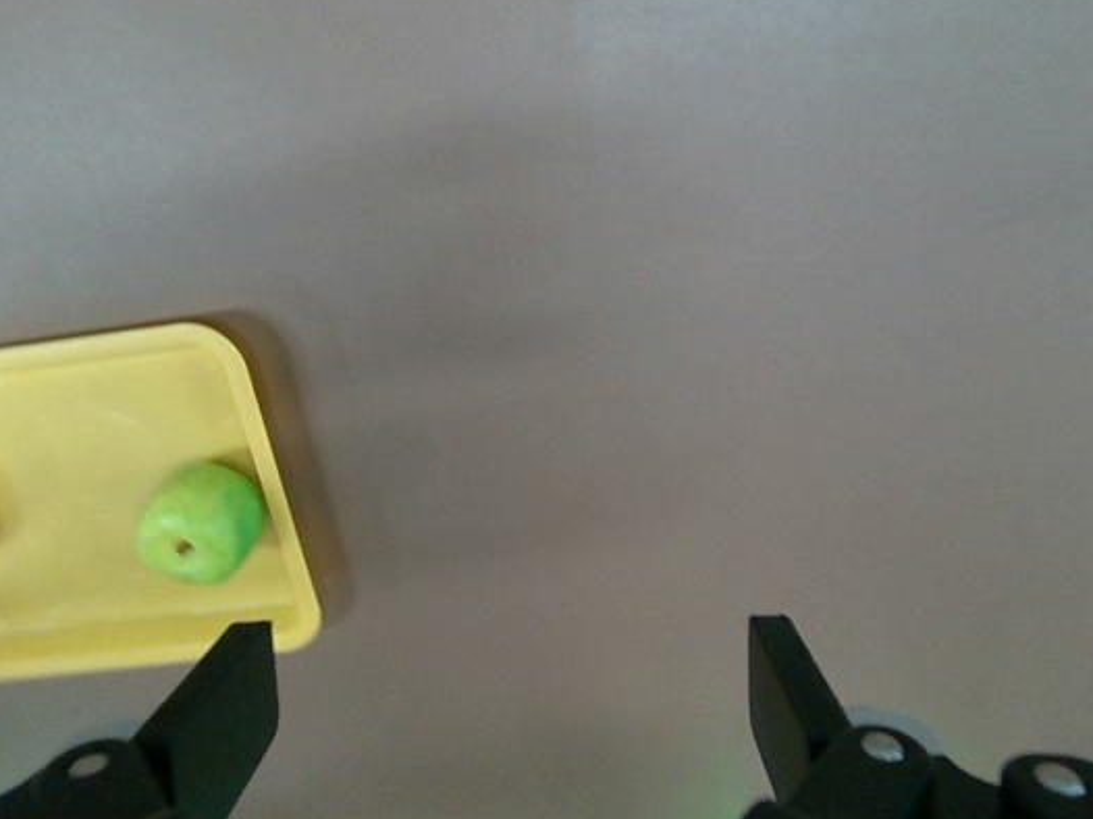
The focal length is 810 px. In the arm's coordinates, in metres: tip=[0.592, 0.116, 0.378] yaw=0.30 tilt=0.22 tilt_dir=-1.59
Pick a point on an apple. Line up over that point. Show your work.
Apple: at (202, 522)
Going straight down, the gripper lands at: (583, 244)
Gap right in the image ≈ -0.250 m
Gap up in the image ≈ -0.171 m
Image right, in the arm's axes = (cos(yaw), sin(yaw)) = (cos(0.30), sin(0.30)) = (0.955, 0.296)
Image up, in the arm's axes = (-sin(yaw), cos(yaw)) = (-0.296, 0.955)
Move = gap right × image right + gap up × image up = -0.250 × (0.955, 0.296) + (-0.171) × (-0.296, 0.955) = (-0.188, -0.237) m
Target = tip + move = (0.592, 0.116) + (-0.188, -0.237) = (0.404, -0.121) m
Distance to move = √((-0.188)² + (-0.237)²) = 0.303 m
Lined up to begin with (within 0.02 m)? 0.303 ≥ 0.02, so no
